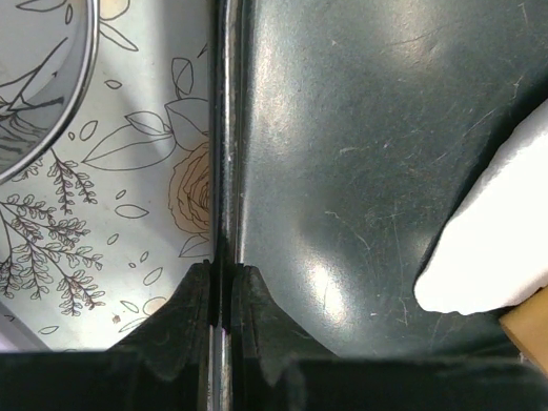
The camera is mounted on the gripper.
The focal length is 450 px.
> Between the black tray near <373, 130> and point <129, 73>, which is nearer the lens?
point <129, 73>
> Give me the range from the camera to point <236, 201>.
14.4 centimetres
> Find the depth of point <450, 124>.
16.1 centimetres
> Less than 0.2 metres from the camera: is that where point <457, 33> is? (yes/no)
yes
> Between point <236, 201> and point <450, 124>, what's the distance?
7.8 centimetres
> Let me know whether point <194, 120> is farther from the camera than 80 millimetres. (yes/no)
yes
